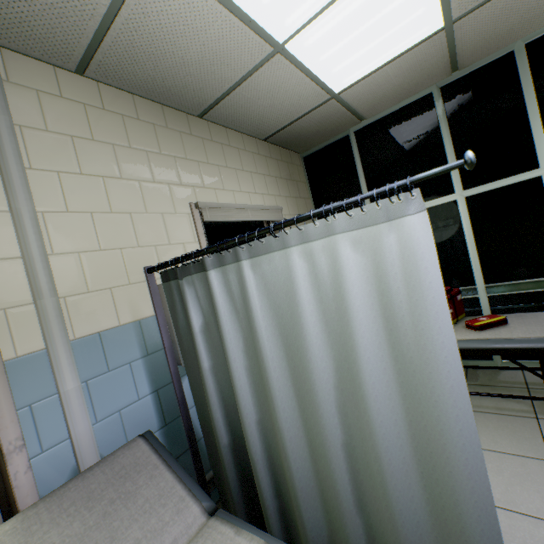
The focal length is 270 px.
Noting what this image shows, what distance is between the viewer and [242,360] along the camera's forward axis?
1325 mm

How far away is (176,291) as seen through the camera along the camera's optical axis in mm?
1525

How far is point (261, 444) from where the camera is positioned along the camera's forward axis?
1.33 metres

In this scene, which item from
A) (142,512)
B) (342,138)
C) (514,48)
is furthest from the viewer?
(342,138)

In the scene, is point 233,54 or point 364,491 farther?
point 233,54

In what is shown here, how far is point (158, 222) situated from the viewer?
210cm

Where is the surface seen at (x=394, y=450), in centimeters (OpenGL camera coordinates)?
(43, -63, -96)

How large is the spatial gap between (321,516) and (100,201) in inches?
84.4

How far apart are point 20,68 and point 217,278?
1731 mm

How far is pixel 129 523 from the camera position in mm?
1148

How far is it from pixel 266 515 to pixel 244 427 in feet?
1.48

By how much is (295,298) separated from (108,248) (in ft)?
4.55

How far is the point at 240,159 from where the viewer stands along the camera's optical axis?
3012mm

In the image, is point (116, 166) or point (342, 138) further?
point (342, 138)

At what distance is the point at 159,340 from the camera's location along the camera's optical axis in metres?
1.95

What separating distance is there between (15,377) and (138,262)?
2.91 ft

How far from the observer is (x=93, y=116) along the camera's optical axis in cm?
186

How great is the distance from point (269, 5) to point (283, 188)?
203cm

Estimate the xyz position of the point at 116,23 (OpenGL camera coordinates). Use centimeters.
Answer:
(-88, 141, -154)

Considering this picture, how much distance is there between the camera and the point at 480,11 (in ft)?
6.97

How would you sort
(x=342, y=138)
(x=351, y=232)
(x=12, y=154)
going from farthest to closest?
(x=342, y=138)
(x=12, y=154)
(x=351, y=232)

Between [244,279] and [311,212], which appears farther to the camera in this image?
[244,279]

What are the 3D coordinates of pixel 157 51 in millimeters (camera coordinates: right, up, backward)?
(-750, 1448, -1785)
